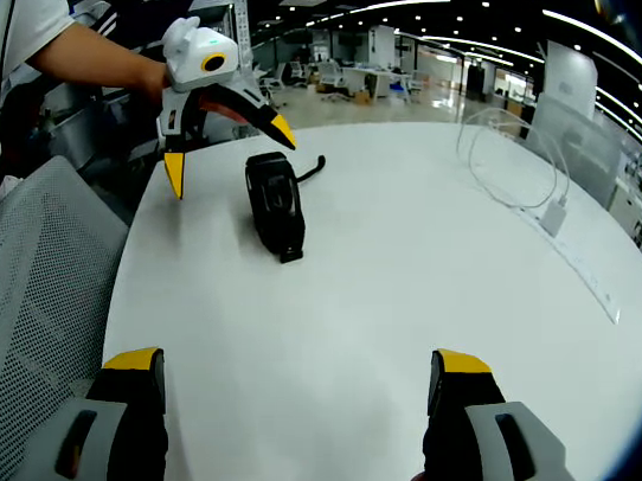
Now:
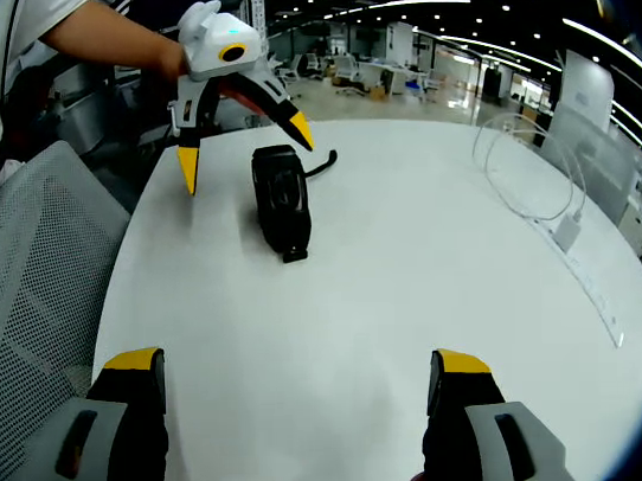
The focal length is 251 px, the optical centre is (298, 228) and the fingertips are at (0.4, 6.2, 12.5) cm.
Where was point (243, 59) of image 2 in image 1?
[223, 69]
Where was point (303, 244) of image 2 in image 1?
[298, 245]
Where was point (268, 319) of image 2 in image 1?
[268, 316]
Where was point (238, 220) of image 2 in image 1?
[234, 226]
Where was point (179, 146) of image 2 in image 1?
[165, 153]
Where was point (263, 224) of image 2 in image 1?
[259, 227]
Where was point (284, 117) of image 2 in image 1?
[265, 121]
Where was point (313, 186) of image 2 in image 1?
[304, 190]
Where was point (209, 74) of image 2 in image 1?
[191, 85]
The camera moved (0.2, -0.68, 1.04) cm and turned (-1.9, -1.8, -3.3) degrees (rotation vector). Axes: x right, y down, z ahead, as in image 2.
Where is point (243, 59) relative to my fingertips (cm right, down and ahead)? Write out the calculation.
Match in image 1: (223, 69)
Lens distortion: too large to triangulate
Depth ≈ 21.1 cm
Right of the camera ≈ -5.6 cm
Down from the camera ≈ -17.3 cm
Offset = (right, down, depth) - fingertips = (-5.6, -17.3, 21.1) - (0.4, 6.2, 12.5) = (-6.0, -23.5, 8.6) cm
Would the fingertips close on that exact spot? no
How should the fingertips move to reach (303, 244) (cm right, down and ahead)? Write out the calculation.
Match in image 1: (298, 245)
Lens distortion: small
With the camera's turn undone = (298, 245) rotated by (1.9, 1.8, 3.3) degrees = (305, 237)
Shift in y = 237 - 244 = -7 px, too small to triangulate
Depth ≈ 23.2 cm
Right of the camera = (x - centre x) × depth / focal length = (303 - 298) × 23.2 / 251 = 0.5 cm
Down from the camera = (y - centre y) × depth / focal length = (244 - 228) × 23.2 / 251 = 1.5 cm
Offset = (right, down, depth) - fingertips = (0.5, 1.5, 23.2) - (0.4, 6.2, 12.5) = (0.1, -4.7, 10.7) cm
Would the fingertips close on that exact spot? no
